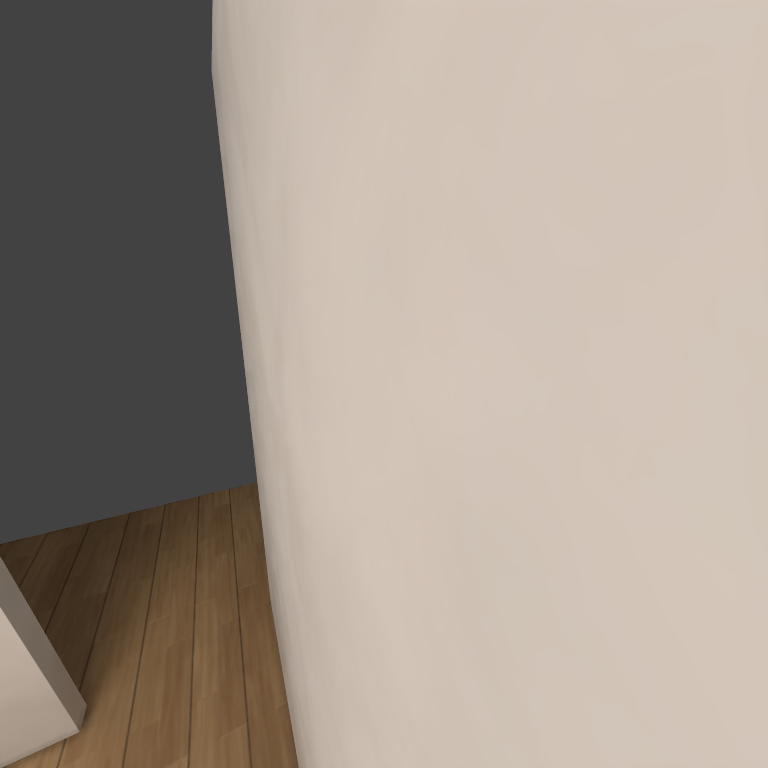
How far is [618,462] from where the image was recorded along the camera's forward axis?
64 mm

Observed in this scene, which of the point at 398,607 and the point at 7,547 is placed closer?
the point at 398,607

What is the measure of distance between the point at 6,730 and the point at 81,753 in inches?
12.15

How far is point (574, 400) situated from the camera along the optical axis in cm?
7.1

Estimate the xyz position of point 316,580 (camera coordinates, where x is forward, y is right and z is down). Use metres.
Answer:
(0.399, -0.085, 0.249)

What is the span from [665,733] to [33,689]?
7.098 feet

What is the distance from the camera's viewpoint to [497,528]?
0.320ft

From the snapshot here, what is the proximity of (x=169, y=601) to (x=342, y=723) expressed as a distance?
7.333ft

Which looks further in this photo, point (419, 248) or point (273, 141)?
point (273, 141)

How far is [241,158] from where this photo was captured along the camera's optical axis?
56.8cm

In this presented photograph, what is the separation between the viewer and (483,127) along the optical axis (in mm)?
84

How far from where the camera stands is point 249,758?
1.374 metres

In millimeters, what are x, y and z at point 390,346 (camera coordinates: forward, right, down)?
(146, 3, -17)

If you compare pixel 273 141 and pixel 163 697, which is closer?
pixel 273 141

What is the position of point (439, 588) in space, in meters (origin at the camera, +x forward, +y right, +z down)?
(0.133, 0.023, 0.086)

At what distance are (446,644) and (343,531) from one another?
13.8 cm

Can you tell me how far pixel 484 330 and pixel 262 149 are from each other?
0.422 meters

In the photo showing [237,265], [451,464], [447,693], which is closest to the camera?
[451,464]

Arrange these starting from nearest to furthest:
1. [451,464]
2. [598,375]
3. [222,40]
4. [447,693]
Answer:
[598,375], [451,464], [447,693], [222,40]

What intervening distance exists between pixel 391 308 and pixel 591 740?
14.5 cm

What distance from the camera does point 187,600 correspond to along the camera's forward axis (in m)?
1.949

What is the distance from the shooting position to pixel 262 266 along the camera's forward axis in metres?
0.494

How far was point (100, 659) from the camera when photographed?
1.653 metres
